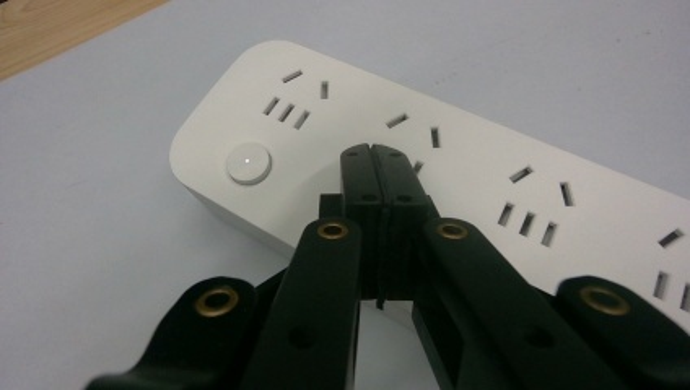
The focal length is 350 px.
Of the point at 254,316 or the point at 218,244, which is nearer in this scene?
the point at 254,316

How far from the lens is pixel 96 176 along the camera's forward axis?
15.9cm

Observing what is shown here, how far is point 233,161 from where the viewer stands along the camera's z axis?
0.120 m

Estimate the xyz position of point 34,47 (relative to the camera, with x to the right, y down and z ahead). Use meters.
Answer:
(-0.197, -0.094, 0.223)

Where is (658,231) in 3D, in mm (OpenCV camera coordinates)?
(91, 11, 102)

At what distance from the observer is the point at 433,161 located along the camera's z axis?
116 mm

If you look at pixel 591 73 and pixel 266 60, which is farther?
pixel 591 73

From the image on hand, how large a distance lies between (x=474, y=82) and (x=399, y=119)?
2.49 inches

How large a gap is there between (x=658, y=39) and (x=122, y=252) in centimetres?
25.9

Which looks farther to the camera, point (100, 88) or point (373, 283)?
point (100, 88)

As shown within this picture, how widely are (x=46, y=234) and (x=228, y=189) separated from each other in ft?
0.315

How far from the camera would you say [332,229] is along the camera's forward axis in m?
0.079

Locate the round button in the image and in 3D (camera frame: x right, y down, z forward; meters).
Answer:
(249, 163), at (-0.032, -0.011, 0.119)

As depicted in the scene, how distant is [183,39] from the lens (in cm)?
19.0

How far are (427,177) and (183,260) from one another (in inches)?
3.94

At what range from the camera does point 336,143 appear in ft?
0.399

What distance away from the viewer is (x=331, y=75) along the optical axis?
133 millimetres

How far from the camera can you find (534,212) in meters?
0.107
